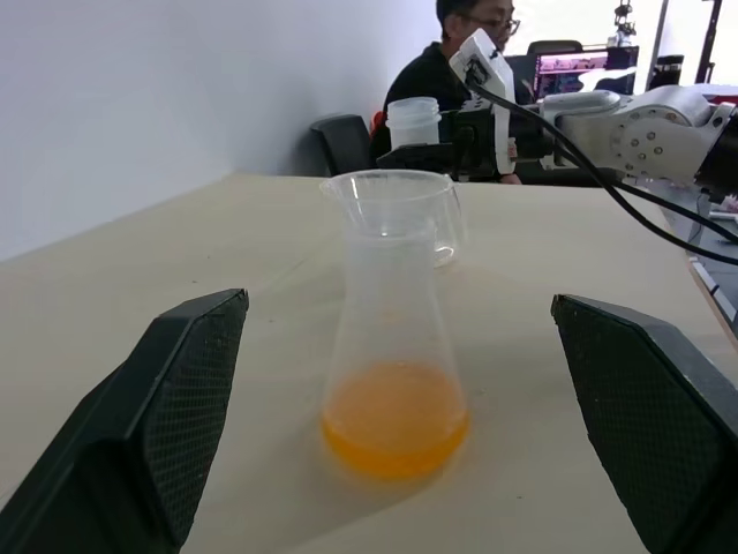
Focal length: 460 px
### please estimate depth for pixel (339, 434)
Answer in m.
0.27 m.

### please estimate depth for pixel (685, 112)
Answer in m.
0.31 m.

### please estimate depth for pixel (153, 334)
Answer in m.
0.07 m.

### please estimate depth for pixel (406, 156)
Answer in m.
0.39 m.

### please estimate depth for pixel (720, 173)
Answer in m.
0.30 m.

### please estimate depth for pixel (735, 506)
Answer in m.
0.06 m.

